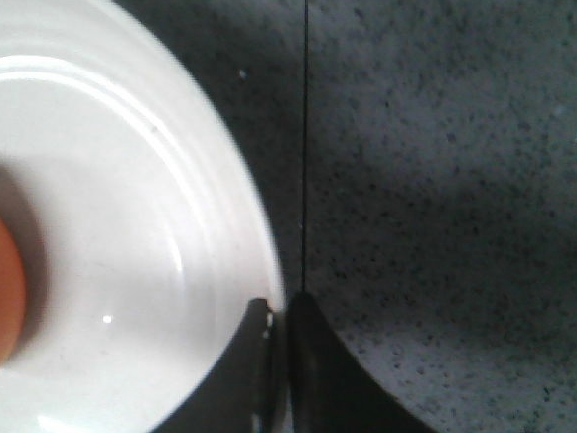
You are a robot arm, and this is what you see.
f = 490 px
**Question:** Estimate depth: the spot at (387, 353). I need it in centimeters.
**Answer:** 18.8 centimeters

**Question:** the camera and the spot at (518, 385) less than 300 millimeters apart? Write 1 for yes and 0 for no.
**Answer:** 1

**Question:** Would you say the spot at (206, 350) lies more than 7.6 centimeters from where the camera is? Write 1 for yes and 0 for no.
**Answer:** 1

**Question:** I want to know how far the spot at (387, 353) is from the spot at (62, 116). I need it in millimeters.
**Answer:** 143 millimeters

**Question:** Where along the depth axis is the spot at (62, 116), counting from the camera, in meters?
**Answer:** 0.160 meters

